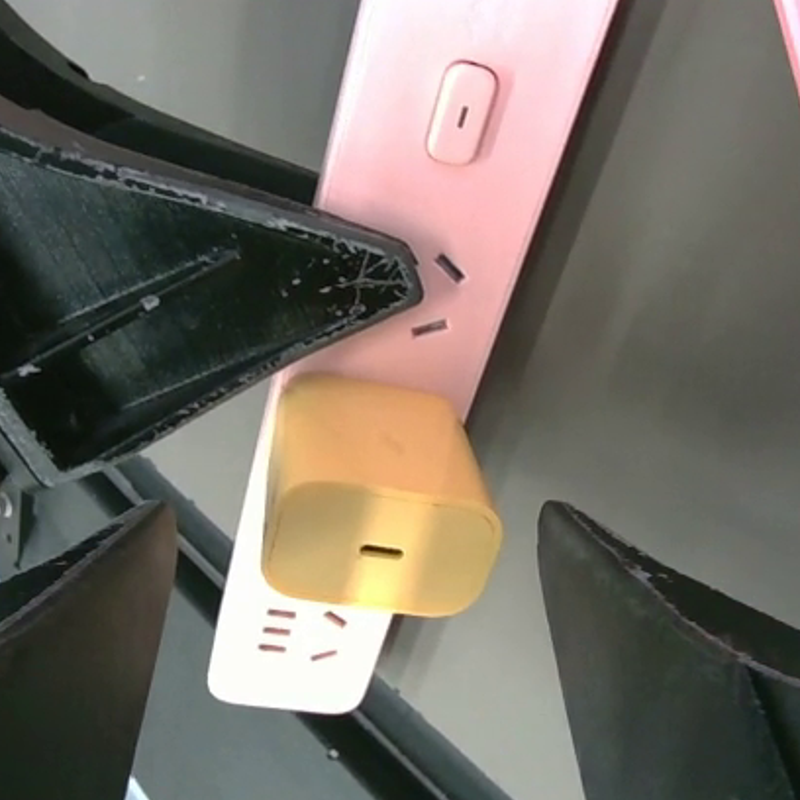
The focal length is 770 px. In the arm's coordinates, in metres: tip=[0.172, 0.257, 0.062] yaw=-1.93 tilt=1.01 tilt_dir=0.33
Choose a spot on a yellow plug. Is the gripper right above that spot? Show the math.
Yellow plug: at (381, 518)
Where the gripper would land: (355, 520)
Gap right in the image ≈ 0.013 m
Gap up in the image ≈ 0.005 m
Image right, in the arm's axes = (cos(yaw), sin(yaw)) = (cos(-1.93), sin(-1.93)) = (-0.352, -0.936)
Image up, in the arm's axes = (-sin(yaw), cos(yaw)) = (0.936, -0.352)
Move = gap right · image right + gap up · image up = 0.013 · (-0.352, -0.936) + 0.005 · (0.936, -0.352) = (0.000, -0.014) m
New position = tip + move = (0.172, 0.257) + (0.000, -0.014) = (0.172, 0.243) m
Distance to move = √(0.000² + (-0.014)²) = 0.014 m
Lined up (within 0.02 m)? 0.014 < 0.02, so yes
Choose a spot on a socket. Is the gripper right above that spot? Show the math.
Socket: at (516, 8)
Where the gripper would land: (355, 520)
Gap right in the image ≈ 0.021 m
Gap up in the image ≈ 0.093 m
Image right, in the arm's axes = (cos(yaw), sin(yaw)) = (cos(-1.93), sin(-1.93)) = (-0.352, -0.936)
Image up, in the arm's axes = (-sin(yaw), cos(yaw)) = (0.936, -0.352)
Move = gap right · image right + gap up · image up = 0.021 · (-0.352, -0.936) + 0.093 · (0.936, -0.352) = (0.080, -0.052) m
New position = tip + move = (0.172, 0.257) + (0.080, -0.052) = (0.252, 0.205) m
Distance to move = √(0.080² + (-0.052)²) = 0.095 m
Lined up (within 0.02 m)? 0.095 ≥ 0.02, so no
